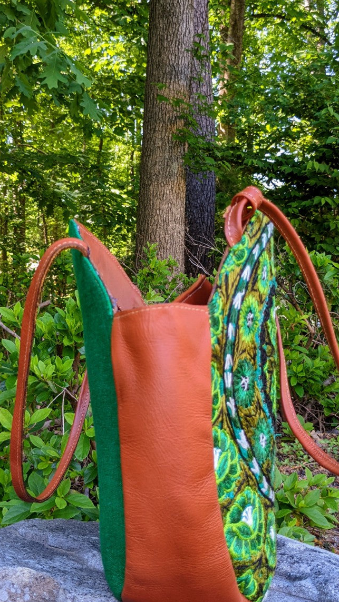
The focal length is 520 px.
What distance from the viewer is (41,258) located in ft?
3.71

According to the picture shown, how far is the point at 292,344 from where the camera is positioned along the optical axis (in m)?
3.09

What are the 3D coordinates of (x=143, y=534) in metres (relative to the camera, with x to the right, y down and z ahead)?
(-0.05, 0.47, 1.06)

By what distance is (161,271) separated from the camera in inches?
134

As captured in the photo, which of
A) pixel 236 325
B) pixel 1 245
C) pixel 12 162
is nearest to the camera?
pixel 236 325

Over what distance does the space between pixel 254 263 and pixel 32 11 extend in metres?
2.83

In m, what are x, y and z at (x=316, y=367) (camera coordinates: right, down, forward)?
(0.83, 0.38, 3.00)

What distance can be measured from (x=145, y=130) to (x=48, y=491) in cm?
394

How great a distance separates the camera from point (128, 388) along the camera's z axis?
3.39 feet

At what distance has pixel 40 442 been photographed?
1829 mm

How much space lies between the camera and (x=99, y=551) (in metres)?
1.51

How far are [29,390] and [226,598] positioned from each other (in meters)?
1.25

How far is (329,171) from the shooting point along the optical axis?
5900 mm

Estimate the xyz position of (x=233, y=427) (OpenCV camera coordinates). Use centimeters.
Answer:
(15, 29, 122)

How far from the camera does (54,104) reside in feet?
12.0

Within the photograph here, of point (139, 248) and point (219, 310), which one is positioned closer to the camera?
point (219, 310)

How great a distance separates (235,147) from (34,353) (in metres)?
4.99

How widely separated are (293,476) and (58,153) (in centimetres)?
570

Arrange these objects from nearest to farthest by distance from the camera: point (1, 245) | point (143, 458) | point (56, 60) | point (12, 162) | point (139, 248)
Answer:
point (143, 458) → point (56, 60) → point (139, 248) → point (12, 162) → point (1, 245)

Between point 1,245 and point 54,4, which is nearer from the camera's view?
point 54,4

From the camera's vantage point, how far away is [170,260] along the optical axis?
3740 mm

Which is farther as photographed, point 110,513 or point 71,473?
point 71,473

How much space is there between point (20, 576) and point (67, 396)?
1.22 meters
